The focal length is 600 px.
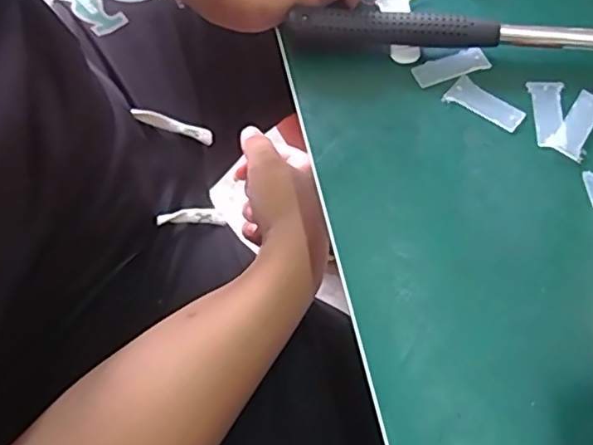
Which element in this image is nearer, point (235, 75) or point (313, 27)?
point (313, 27)

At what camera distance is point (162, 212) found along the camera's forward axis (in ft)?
1.69

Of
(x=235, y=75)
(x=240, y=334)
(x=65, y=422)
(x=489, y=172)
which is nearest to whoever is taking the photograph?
(x=489, y=172)

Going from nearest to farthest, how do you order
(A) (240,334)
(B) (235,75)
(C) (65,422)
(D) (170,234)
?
(C) (65,422) → (A) (240,334) → (D) (170,234) → (B) (235,75)

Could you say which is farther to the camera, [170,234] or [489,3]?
[170,234]

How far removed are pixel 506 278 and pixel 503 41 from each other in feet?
0.52

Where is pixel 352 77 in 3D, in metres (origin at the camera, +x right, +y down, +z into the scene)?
(0.036, -0.092, 0.375)

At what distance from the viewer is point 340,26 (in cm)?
37.2

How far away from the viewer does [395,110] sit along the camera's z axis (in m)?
0.36

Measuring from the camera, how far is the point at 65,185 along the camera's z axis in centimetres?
37.6

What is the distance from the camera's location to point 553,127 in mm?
333

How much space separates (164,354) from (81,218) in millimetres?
97

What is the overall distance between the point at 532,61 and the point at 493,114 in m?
0.05

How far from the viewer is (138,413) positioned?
370 mm

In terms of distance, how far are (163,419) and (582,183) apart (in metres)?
0.28

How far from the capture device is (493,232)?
0.31 metres

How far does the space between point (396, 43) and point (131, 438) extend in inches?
11.06

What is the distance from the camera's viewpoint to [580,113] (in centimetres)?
33.6

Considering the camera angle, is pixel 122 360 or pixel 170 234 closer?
pixel 122 360

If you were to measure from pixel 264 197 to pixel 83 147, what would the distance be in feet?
0.41

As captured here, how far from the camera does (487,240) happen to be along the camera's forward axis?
0.31 meters

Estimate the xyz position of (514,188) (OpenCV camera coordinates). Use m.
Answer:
(0.121, -0.019, 0.319)

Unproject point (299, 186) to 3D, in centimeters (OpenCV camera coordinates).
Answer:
(0.4, -2.7, 45.2)
